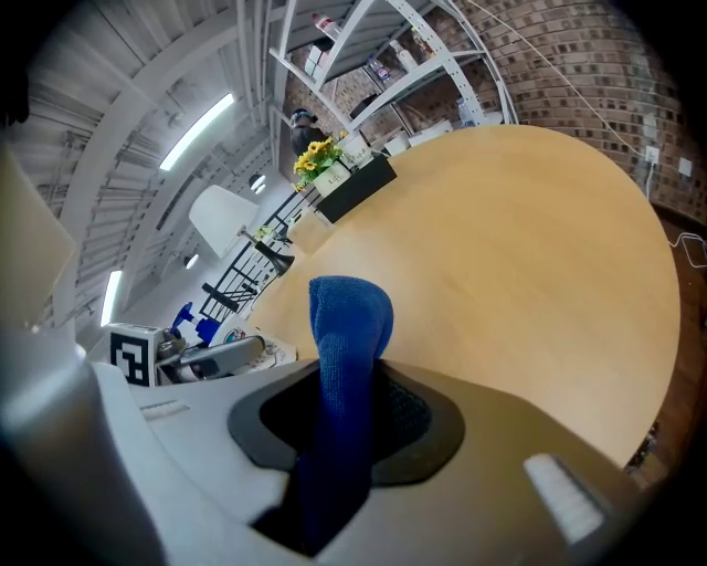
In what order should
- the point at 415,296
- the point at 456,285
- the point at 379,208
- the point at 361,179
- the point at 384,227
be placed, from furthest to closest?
the point at 361,179
the point at 379,208
the point at 384,227
the point at 415,296
the point at 456,285

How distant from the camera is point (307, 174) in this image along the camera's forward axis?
51.2 centimetres

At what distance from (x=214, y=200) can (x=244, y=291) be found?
345.9cm

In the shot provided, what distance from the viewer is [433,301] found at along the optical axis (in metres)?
0.15

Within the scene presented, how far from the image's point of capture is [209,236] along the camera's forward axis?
16.08 inches

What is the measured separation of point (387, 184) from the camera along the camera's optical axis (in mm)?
444

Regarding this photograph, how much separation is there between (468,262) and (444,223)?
80 millimetres

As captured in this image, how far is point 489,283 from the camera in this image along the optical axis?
0.407ft

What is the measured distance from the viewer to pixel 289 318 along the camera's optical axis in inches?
13.01

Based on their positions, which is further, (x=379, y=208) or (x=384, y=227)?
(x=379, y=208)

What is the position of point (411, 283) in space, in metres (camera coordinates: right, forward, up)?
(0.070, 0.186, -0.007)

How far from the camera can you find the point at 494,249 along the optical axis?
0.448 feet

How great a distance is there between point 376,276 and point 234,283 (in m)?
3.91

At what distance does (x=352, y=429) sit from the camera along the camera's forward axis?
0.07 metres

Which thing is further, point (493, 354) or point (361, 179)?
point (361, 179)

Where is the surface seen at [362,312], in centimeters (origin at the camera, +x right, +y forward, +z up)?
(0.7, 9.6, -2.0)

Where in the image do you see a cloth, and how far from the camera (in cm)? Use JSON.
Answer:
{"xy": [349, 327], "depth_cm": 9.2}

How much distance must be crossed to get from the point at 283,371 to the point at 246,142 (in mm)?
4987
